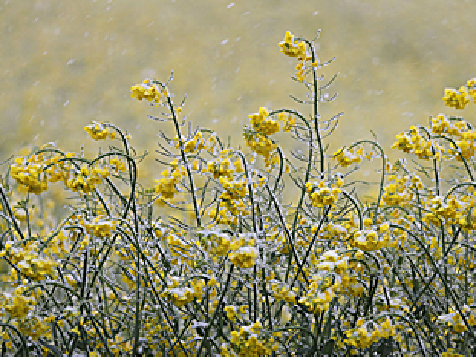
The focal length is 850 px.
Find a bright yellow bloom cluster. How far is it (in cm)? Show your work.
Position in the image: (29, 261)
Edge pixels: (5, 247), (52, 273)
Apparent size = sqrt((52 - 5)^2 + (273 - 247)^2) = 54 px
Real size: about 7.3 cm
Distance = focal length * real size / apparent size = 850 * 7.3 / 54 = 114.9 cm
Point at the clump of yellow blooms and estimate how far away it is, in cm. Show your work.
Position in the image: (368, 333)
Edge pixels: (345, 339), (394, 327)
Apparent size = sqrt((394 - 345)^2 + (339 - 327)^2) = 50 px
Real size: about 7.2 cm
Distance = focal length * real size / apparent size = 850 * 7.2 / 50 = 122.4 cm
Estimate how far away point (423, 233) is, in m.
1.588
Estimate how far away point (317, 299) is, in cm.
111.6
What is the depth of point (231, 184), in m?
1.275
